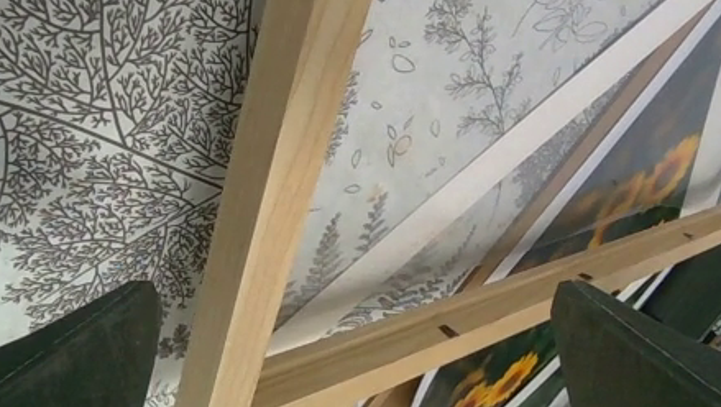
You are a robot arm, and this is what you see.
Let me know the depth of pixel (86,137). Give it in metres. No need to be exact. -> Estimated at 0.15 m.
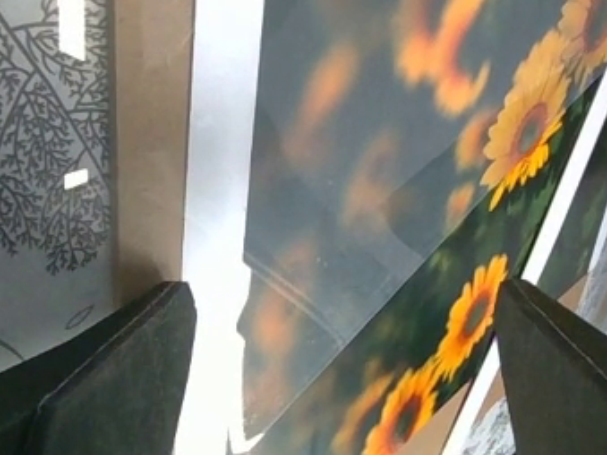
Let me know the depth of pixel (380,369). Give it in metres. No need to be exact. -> Estimated at 0.25 m.
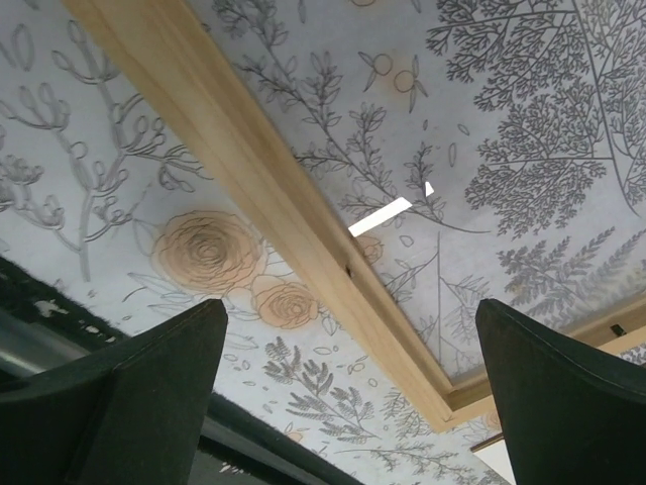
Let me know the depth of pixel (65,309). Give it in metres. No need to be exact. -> Estimated at 0.18 m.
